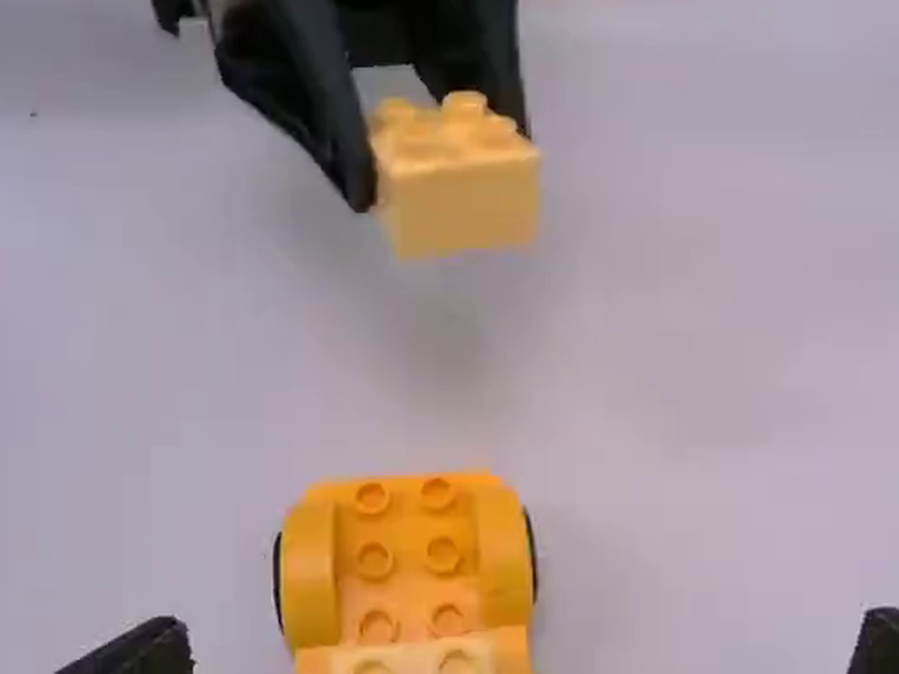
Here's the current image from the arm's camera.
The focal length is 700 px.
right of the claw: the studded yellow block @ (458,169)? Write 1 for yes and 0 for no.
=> 0
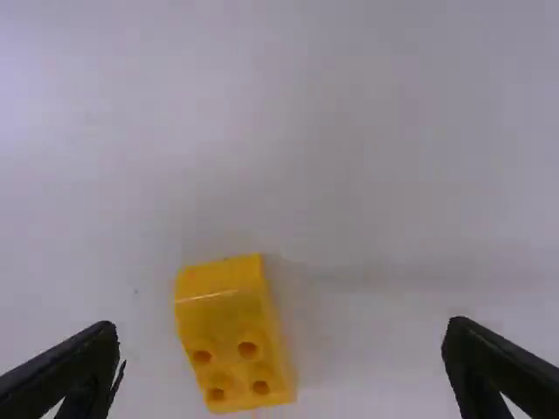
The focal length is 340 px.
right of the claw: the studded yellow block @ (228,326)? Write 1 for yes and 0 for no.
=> 0
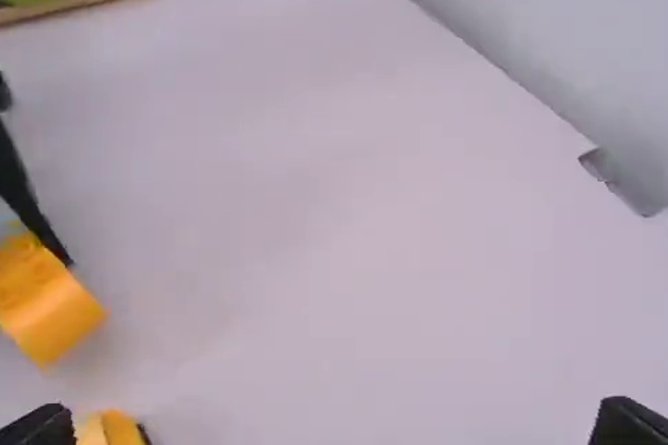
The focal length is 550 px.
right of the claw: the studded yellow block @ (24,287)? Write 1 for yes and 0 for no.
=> 0
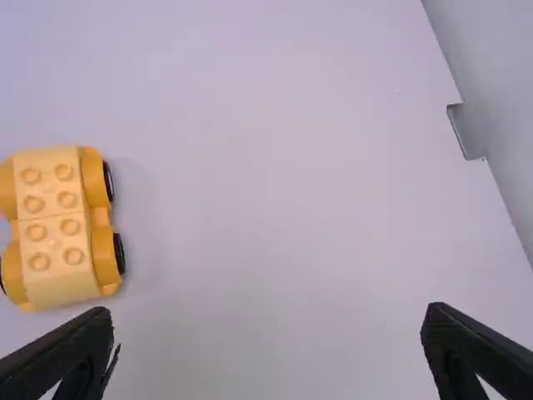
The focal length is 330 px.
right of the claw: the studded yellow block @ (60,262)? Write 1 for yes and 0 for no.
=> 0
